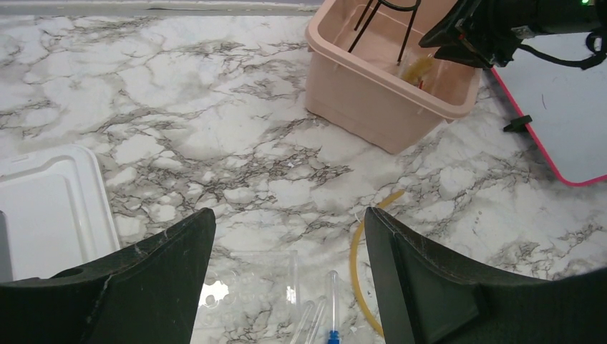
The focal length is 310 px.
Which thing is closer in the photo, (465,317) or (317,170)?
(465,317)

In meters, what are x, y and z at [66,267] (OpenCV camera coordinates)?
(-0.247, 0.094, 0.315)

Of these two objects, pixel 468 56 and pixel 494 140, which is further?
pixel 494 140

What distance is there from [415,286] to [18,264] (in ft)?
1.282

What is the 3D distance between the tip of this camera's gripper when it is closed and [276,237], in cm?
24.9

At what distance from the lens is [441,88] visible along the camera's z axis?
0.483m

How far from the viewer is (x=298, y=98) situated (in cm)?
49.2

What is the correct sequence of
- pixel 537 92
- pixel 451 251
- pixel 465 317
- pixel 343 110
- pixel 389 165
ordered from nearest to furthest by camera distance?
pixel 465 317, pixel 451 251, pixel 343 110, pixel 389 165, pixel 537 92

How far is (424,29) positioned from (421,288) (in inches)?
23.05

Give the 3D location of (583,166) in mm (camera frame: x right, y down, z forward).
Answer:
(434, -14, 480)

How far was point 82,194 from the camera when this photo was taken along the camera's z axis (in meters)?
0.349

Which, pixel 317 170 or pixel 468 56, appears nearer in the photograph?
pixel 468 56

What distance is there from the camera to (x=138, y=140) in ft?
1.332

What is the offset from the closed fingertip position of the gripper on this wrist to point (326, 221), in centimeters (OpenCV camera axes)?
(3.3, 4.2, 26.3)

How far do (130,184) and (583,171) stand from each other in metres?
0.657

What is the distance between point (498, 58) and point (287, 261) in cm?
33.8

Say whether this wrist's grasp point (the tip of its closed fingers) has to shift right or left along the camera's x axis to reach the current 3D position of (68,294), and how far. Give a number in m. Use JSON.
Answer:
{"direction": "left", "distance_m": 0.035}

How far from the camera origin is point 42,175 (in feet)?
1.155

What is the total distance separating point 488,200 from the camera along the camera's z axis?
1.587ft

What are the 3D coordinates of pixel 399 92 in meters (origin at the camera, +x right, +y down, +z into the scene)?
(0.105, -0.095, 0.350)

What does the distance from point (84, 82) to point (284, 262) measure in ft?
1.219

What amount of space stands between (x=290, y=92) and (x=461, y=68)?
0.830ft

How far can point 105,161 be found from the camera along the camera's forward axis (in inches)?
15.16

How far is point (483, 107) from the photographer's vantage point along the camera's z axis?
57.5 centimetres

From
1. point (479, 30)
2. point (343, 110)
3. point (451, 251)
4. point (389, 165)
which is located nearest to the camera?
point (451, 251)

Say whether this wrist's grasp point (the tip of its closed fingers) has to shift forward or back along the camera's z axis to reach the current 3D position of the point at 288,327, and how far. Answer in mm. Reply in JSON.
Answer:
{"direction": "forward", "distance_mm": 199}

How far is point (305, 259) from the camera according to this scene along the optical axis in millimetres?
385
